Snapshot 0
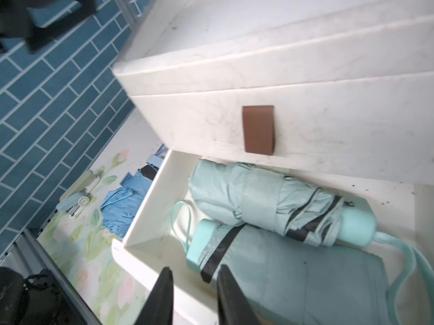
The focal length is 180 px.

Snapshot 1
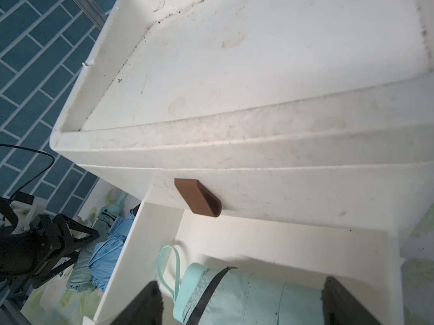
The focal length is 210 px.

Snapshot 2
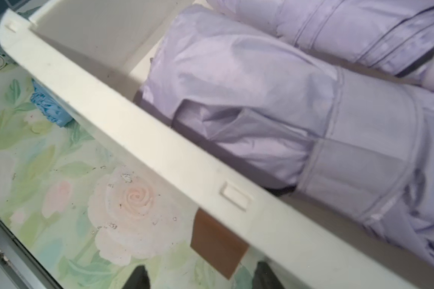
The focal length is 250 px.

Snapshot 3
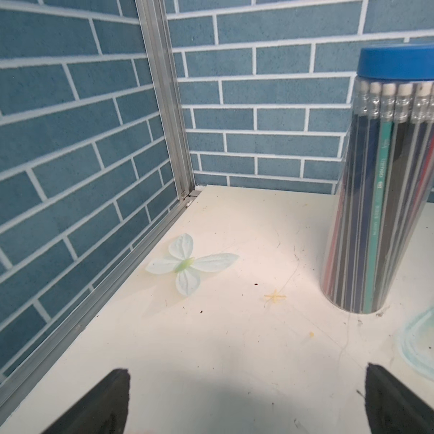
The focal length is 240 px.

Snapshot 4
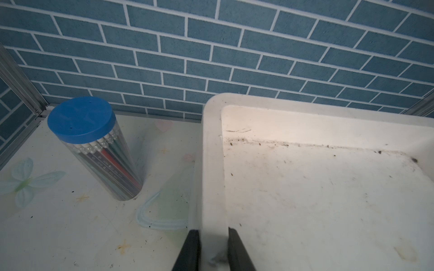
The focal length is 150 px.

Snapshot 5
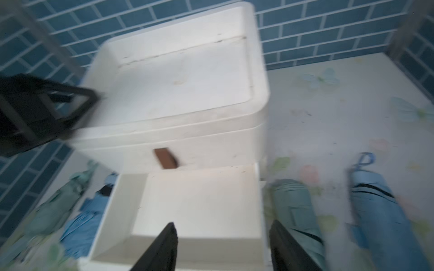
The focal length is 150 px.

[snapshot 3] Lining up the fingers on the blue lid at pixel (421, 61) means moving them 9.5 cm to the right and 10.6 cm up.
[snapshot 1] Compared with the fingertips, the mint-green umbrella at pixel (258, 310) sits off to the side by 1.8 cm to the right.
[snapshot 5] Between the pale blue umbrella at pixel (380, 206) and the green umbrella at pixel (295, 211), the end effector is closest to the green umbrella.
